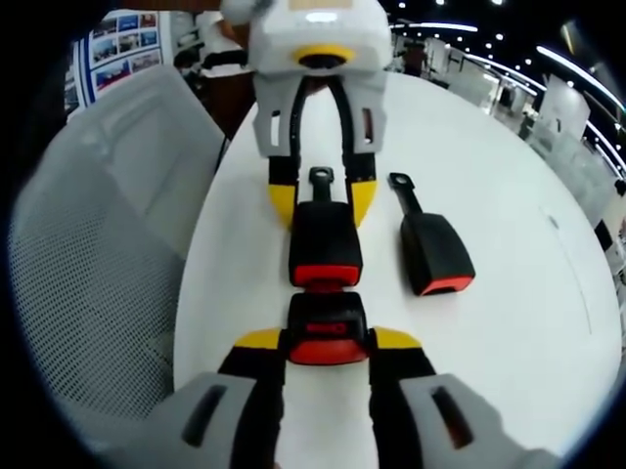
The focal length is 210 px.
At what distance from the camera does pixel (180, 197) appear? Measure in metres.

0.213 metres

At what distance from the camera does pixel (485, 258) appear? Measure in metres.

0.169 metres

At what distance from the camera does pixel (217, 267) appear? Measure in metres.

0.164 metres

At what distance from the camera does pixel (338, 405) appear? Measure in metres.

0.103 metres

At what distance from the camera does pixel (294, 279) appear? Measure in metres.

0.141 metres

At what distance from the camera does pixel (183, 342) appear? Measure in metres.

0.122 metres

